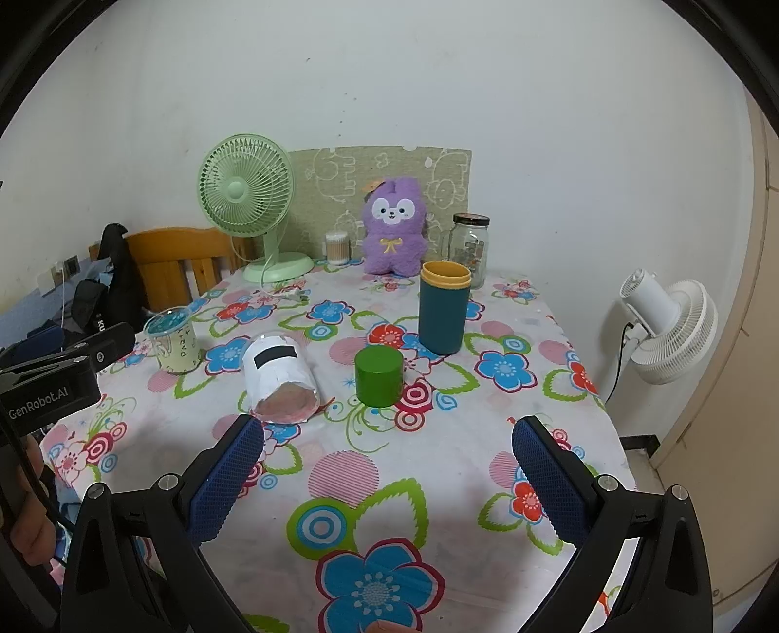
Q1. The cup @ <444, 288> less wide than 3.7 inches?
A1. Yes.

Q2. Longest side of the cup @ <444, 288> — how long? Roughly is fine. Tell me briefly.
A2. Around 5 inches long.

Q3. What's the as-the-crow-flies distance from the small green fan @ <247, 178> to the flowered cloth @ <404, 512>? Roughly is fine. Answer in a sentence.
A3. It's about 23 inches.

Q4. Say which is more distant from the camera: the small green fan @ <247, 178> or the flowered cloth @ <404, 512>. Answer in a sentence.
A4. That would be the small green fan.

